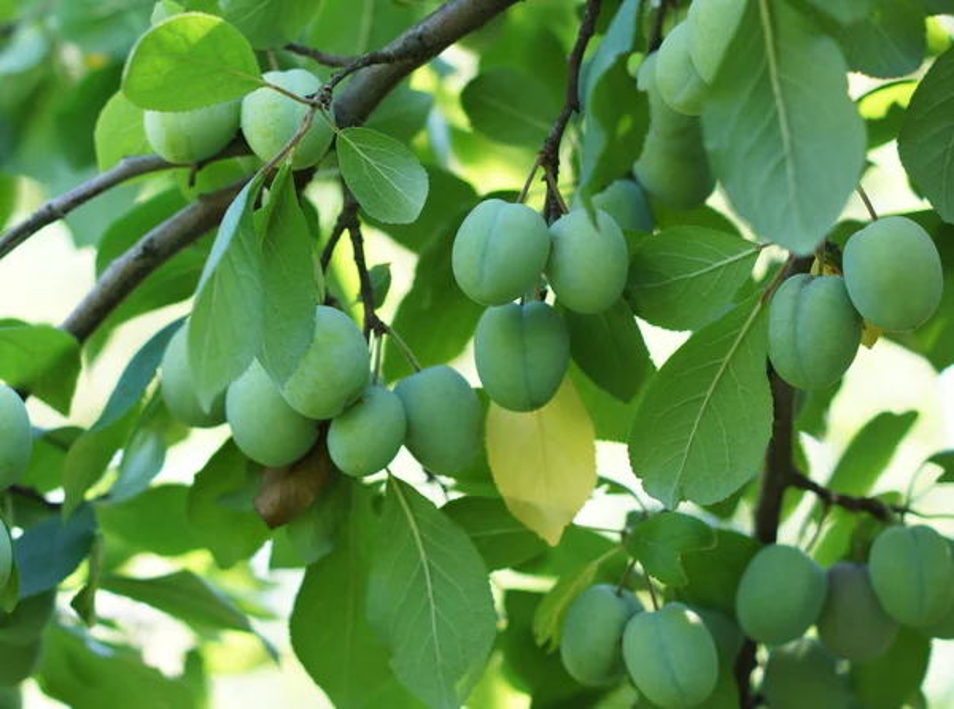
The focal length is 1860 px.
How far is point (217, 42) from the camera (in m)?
0.608
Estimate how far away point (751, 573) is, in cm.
76.5
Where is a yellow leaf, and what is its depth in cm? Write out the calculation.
Pixel: (544, 461)
Endpoints: (549, 544), (563, 380)
Size in the image = √((563 − 549)² + (544 − 380)²) = 165 px
Real size ≈ 6.2 cm
Depth = focal length × real size / size in the image = 1860 × 6.2 / 165 = 69.9 cm
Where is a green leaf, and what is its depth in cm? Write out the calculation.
Pixel: (229, 302)
Endpoints: (209, 406), (256, 175)
Size in the image = √((256 − 209)² + (406 − 175)²) = 236 px
Real size ≈ 7.0 cm
Depth = focal length × real size / size in the image = 1860 × 7.0 / 236 = 55.2 cm
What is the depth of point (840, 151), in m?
0.523
